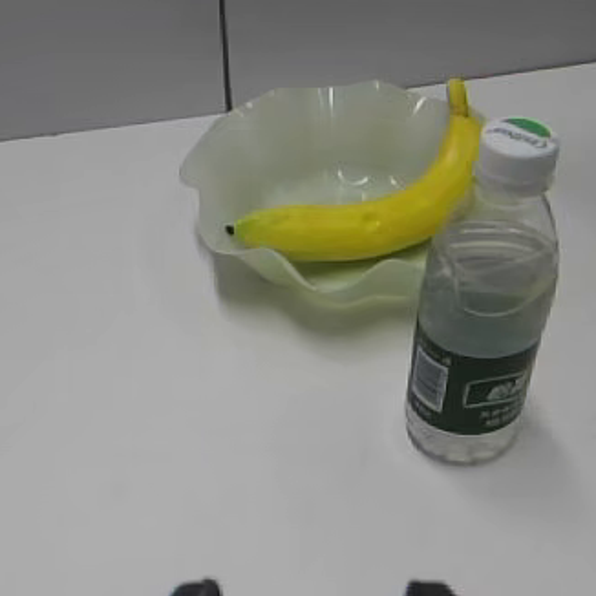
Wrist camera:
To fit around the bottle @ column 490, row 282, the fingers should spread 6 cm.
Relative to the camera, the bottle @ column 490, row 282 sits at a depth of 38 cm.
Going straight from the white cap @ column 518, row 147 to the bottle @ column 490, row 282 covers 6 cm.
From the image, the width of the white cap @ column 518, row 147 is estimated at 3 cm.
